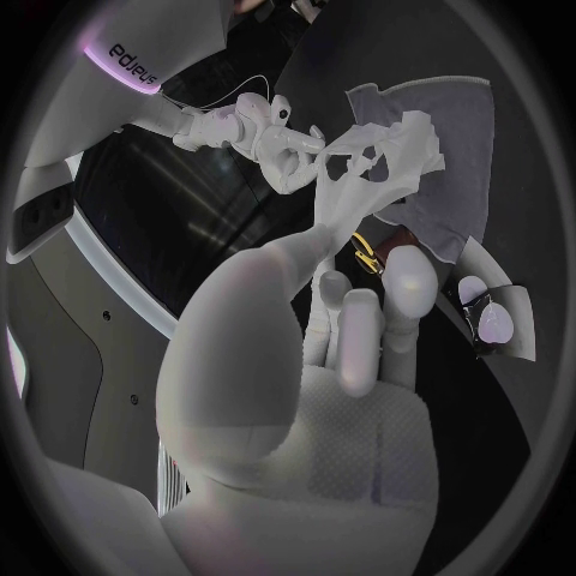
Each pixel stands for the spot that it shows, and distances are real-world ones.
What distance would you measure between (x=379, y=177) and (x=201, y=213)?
1162mm

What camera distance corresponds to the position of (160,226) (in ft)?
3.090

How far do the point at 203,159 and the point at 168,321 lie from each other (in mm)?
1116

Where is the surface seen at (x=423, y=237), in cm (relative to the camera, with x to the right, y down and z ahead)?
(30.6, -9.7, 29.0)

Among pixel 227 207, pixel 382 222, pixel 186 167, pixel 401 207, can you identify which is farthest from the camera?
pixel 227 207

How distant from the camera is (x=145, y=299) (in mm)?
1062

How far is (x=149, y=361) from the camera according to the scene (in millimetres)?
928

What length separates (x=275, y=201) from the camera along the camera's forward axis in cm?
116.5

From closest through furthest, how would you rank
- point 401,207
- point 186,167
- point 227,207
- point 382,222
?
point 401,207
point 382,222
point 186,167
point 227,207

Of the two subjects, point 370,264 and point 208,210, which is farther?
point 208,210

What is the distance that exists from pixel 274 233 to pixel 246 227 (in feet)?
0.768

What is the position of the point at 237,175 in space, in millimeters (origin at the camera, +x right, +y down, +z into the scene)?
(-379, -656, 1021)

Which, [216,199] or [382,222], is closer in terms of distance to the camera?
[382,222]

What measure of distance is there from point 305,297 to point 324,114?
0.772 m

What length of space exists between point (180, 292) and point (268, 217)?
93.3cm

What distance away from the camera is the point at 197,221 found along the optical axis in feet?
3.482

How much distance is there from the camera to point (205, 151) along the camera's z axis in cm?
85.4

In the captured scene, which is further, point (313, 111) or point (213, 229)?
point (213, 229)

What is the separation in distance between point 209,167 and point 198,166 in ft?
0.250

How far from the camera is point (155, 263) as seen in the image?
1.050 metres

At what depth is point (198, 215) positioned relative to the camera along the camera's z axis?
1046mm

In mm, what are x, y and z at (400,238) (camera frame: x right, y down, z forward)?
(264, -99, 327)

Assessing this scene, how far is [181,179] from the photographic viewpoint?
87.0 cm
